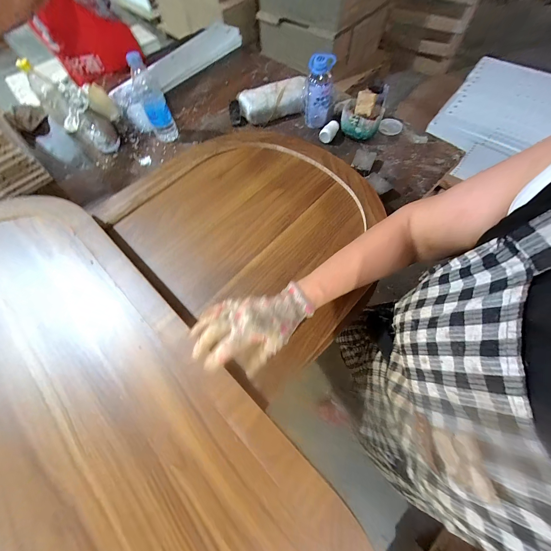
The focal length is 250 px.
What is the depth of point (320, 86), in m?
0.649
